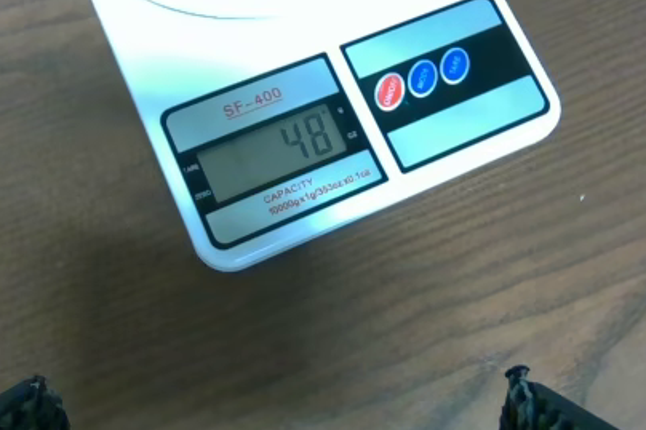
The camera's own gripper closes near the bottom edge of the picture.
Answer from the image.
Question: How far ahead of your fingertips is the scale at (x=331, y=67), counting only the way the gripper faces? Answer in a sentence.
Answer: The remaining forward travel before the fingers are even with the scale at (x=331, y=67) is 5.3 in.

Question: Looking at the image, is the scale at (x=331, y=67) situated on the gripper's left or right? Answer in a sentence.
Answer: To grasp the scale at (x=331, y=67), the jaws have to slide right.

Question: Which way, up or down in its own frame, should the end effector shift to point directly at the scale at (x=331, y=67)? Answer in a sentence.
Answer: For pointing at the scale at (x=331, y=67), the required vertical shift in gripper coordinates is up.

